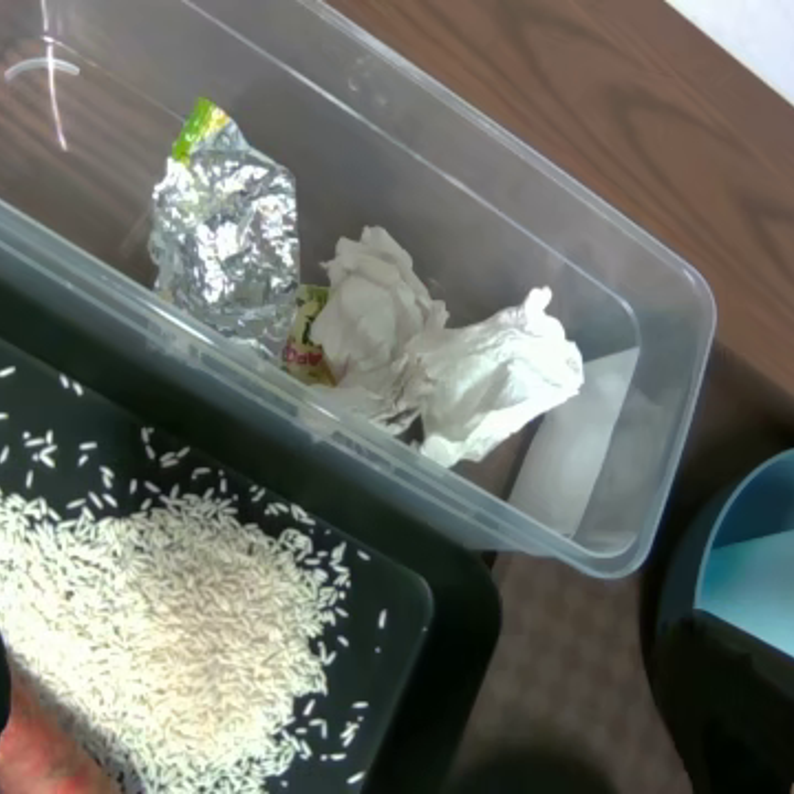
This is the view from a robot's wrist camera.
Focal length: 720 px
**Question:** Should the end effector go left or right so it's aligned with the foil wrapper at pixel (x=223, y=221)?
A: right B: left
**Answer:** B

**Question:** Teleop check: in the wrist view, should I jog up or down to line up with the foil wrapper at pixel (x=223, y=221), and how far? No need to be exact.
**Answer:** up: 1 centimeter

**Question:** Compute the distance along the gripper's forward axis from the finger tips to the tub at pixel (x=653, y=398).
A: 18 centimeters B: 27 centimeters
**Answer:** A

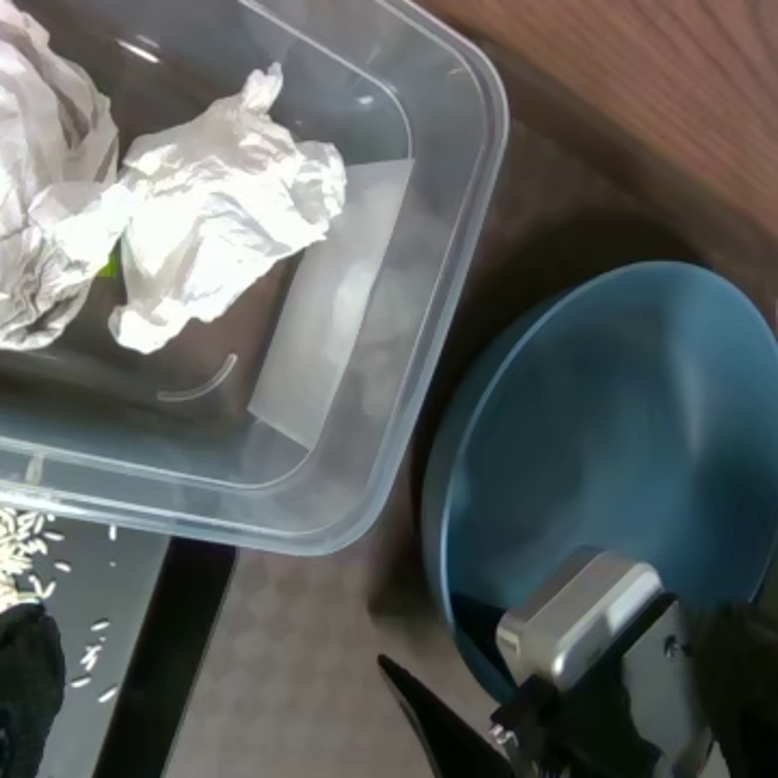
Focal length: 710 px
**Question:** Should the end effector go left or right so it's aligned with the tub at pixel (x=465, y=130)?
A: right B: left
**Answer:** A

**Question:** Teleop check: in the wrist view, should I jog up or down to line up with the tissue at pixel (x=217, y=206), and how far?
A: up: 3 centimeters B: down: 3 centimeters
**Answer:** A

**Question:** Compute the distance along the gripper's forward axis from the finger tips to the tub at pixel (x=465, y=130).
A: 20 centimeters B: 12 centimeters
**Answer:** B

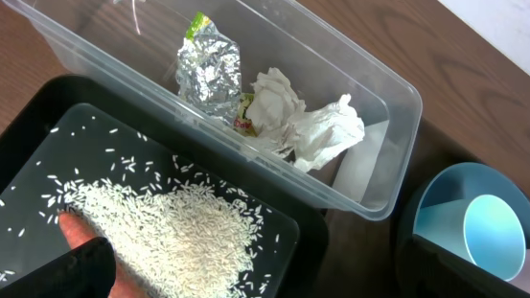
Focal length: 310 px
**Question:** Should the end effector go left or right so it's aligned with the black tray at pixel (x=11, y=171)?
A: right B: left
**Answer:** B

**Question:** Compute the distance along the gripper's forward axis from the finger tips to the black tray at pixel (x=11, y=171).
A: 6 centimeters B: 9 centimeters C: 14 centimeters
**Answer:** C

